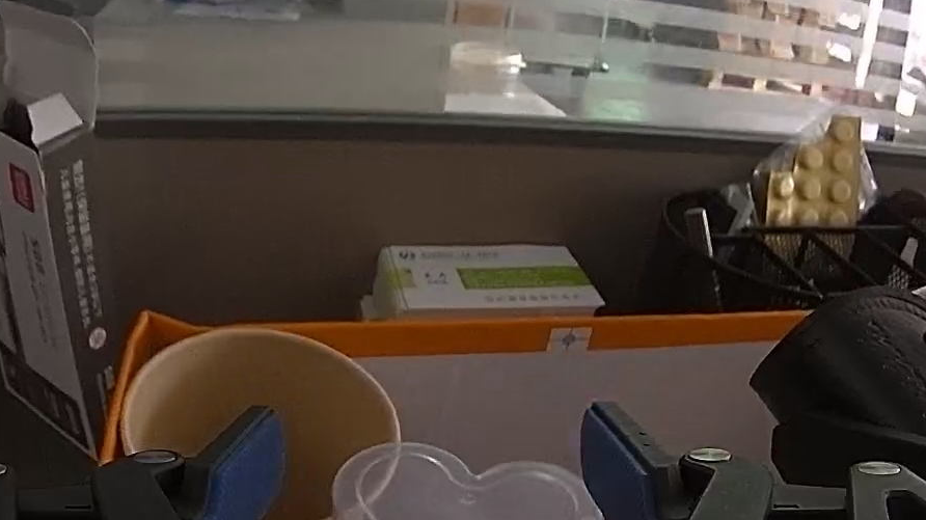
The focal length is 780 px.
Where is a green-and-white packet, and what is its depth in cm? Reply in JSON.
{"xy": [489, 280], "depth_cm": 34.6}
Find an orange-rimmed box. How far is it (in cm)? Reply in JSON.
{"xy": [468, 339], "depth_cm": 24.9}
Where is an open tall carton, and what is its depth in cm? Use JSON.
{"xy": [37, 244], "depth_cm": 25.8}
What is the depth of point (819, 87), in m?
0.383
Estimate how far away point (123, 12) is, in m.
0.295
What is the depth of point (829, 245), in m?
0.368
